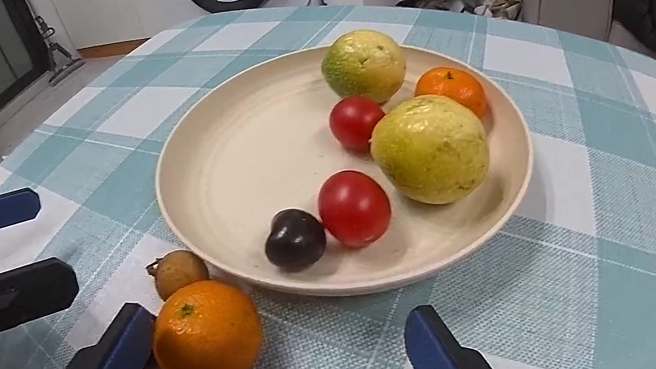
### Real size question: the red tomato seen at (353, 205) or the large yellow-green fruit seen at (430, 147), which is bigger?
large yellow-green fruit

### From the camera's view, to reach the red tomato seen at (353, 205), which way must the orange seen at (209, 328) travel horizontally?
right

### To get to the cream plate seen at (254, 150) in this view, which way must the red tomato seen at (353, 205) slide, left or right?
left

